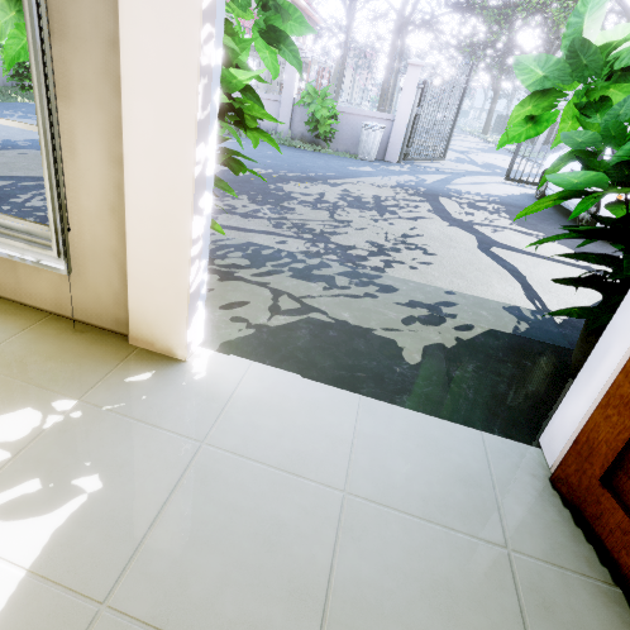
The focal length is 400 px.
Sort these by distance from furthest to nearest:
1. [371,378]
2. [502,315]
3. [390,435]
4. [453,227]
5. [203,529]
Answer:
[453,227], [502,315], [371,378], [390,435], [203,529]

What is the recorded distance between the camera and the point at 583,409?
153cm

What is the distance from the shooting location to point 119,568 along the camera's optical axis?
3.30ft

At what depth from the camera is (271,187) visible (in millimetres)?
6459

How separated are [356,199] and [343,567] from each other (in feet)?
20.4

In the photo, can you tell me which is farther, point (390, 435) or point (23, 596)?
point (390, 435)

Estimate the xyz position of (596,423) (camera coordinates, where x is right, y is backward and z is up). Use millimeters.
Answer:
(900, -1413, -345)

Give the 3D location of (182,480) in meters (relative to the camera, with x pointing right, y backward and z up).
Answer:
(-0.42, -1.25, -0.51)

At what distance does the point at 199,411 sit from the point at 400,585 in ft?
2.75

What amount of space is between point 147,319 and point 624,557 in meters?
1.78

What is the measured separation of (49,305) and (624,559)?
2.33 metres

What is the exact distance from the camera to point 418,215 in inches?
254

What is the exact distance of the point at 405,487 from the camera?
4.65 ft

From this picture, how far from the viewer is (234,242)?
3650mm

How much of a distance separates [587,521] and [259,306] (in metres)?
1.64

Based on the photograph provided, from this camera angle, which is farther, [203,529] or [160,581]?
[203,529]

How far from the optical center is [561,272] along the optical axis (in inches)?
200

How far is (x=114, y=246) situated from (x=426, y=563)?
1561mm

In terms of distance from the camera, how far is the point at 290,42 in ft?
7.96

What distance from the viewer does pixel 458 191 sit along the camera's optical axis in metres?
9.08

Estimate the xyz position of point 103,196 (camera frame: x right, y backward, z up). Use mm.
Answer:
(-840, -1512, 469)

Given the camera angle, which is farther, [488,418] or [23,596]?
[488,418]

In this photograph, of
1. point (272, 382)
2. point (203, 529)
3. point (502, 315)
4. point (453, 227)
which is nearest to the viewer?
point (203, 529)
